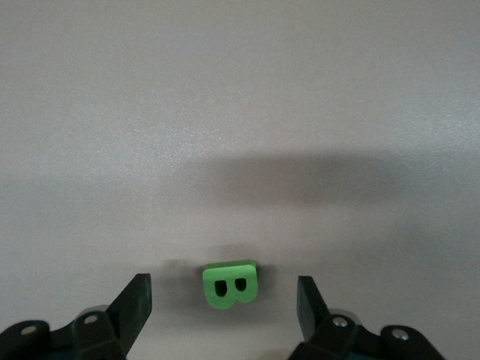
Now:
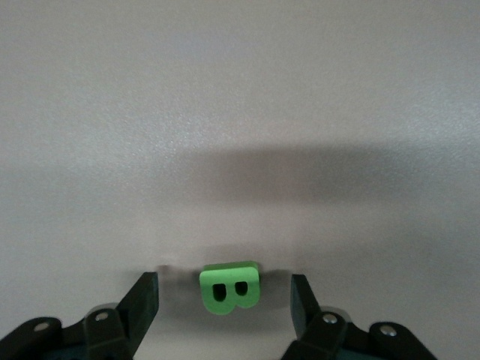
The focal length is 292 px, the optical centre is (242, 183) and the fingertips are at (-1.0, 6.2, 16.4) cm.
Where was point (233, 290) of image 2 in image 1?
[233, 286]
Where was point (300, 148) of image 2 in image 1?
[292, 156]
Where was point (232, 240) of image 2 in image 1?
[232, 240]
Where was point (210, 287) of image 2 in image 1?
[212, 284]
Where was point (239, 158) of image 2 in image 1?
[237, 166]
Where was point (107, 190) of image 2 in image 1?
[118, 196]
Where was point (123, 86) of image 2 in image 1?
[132, 103]
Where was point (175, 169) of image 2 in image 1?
[180, 177]
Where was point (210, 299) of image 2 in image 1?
[212, 294]
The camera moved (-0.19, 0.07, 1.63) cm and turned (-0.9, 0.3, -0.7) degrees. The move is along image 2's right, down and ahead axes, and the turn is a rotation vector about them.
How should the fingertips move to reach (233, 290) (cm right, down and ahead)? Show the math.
Same point in image 1: (233, 286)
Lens distortion: small
Without the rotation = (233, 286) rotated by (0.9, -0.3, 0.7) degrees = (230, 281)
Disparity in y = 281 - 290 = -9 px, too small to triangulate
Estimated depth: about 15.2 cm
Right of the camera = (x - centre x) * depth / focal length = (233 - 242) * 15.2 / 292 = -0.5 cm
Down from the camera = (y - centre y) * depth / focal length = (290 - 183) * 15.2 / 292 = 5.6 cm
Offset = (right, down, depth) - fingertips = (-0.5, 5.6, 15.2) - (-1.0, 6.2, 16.4) = (0.5, -0.6, -1.2) cm
Between the fingers? yes
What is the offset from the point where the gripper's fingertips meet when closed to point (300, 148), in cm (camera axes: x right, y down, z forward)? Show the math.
Same point in image 1: (292, 156)
Lens distortion: small
Without the rotation = (292, 156) rotated by (0.9, -0.3, 0.7) degrees = (291, 152)
Disparity in x = 291 - 300 = -9 px, too small to triangulate
Estimated depth: about 15.1 cm
Right of the camera = (x - centre x) * depth / focal length = (300 - 242) * 15.1 / 292 = 3.0 cm
Down from the camera = (y - centre y) * depth / focal length = (148 - 183) * 15.1 / 292 = -1.8 cm
Offset = (right, down, depth) - fingertips = (3.0, -1.8, 15.1) - (-1.0, 6.2, 16.4) = (4.0, -8.0, -1.3) cm
Between the fingers? no
